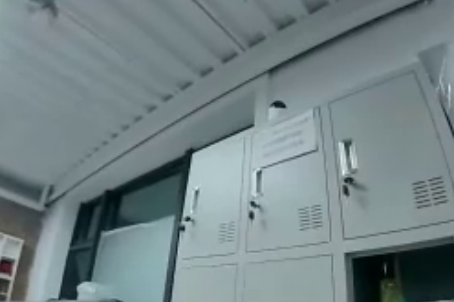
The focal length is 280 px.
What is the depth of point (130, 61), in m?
2.05
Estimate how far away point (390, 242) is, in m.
0.56
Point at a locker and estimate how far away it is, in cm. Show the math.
Position in the image: (389, 154)
Opposite edges: (337, 164), (440, 145)
Span in pixels = sqrt((440 - 337)^2 + (164 - 145)^2) = 105 px
Actual span: about 25.8 cm
Depth = focal length * actual span / span in pixels = 280 * 25.8 / 105 = 68.8 cm
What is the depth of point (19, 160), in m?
3.45
